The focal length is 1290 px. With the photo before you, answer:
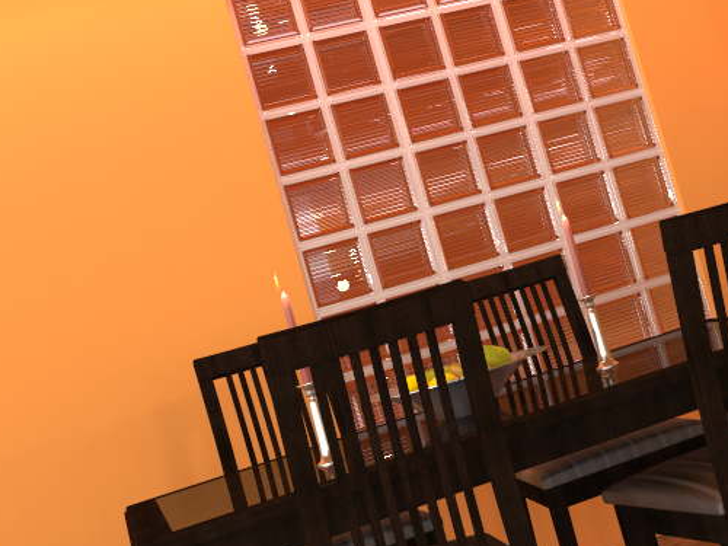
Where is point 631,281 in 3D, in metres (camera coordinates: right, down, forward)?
(0.74, 0.03, 3.52)

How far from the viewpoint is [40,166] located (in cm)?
324

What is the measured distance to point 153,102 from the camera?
3.30m

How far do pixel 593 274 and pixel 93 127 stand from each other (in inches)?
53.6

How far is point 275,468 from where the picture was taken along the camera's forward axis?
7.64ft

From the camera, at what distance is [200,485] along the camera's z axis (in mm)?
2436

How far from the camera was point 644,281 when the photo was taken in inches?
139

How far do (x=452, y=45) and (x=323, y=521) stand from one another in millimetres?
2060

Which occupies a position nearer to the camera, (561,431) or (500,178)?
(561,431)

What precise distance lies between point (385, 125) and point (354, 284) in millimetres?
430

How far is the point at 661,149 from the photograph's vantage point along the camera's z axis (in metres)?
3.58

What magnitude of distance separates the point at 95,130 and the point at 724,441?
1974 millimetres

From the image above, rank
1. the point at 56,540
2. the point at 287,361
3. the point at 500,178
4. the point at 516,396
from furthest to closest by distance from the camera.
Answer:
the point at 500,178 → the point at 56,540 → the point at 516,396 → the point at 287,361

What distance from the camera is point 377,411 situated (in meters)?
3.36

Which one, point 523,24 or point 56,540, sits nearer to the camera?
point 56,540

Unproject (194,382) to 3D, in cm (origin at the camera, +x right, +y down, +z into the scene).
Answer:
(-41, 27, 326)

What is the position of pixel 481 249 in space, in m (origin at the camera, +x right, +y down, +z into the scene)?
(0.31, -0.06, 3.45)

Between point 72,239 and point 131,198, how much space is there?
171 mm

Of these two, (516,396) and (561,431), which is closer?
(561,431)

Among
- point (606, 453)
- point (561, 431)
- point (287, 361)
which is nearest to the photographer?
point (287, 361)

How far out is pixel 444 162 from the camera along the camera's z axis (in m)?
3.45

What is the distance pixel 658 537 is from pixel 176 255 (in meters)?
1.47

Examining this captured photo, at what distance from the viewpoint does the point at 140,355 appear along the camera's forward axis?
3.24 metres
